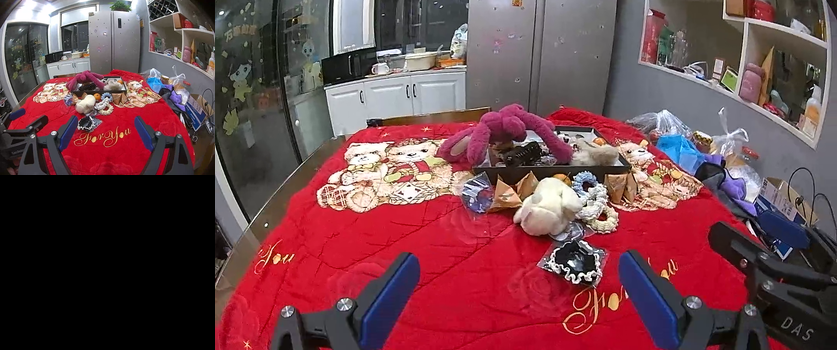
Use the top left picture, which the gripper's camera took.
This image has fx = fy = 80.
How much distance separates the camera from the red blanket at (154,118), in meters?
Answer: approx. 0.30m
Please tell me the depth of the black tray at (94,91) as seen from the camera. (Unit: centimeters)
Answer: approx. 43cm
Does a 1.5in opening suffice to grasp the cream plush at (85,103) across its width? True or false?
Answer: false
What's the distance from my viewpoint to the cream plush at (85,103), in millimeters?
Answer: approx. 325mm
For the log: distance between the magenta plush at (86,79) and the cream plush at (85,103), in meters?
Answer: approx. 0.19m
